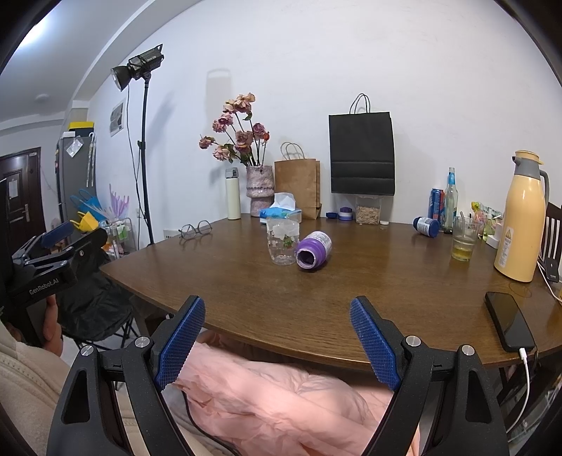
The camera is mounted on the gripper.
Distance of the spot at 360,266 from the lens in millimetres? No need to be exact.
~444 millimeters.

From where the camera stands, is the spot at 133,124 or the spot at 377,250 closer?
The spot at 377,250.

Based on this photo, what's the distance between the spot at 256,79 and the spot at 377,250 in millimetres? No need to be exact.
~1048 millimeters.

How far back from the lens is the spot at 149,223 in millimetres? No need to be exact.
~1043 millimeters.

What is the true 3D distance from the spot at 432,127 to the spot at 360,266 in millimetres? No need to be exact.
~772 millimeters.

